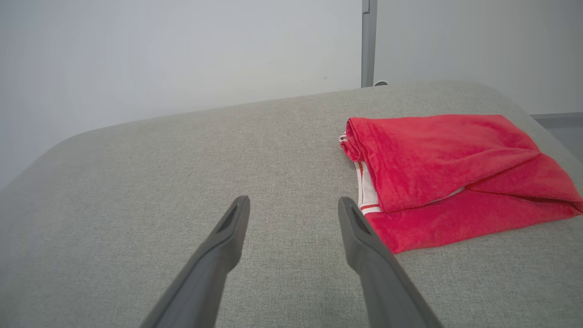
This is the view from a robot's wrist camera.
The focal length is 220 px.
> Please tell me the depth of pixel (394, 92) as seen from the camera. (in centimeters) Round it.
42 centimeters
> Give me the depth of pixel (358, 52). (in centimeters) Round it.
60 centimeters
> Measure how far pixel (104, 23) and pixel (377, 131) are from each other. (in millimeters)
783 millimeters
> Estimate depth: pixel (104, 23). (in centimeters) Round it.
59 centimeters
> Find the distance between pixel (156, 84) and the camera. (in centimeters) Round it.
70 centimeters
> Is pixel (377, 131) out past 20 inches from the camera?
no
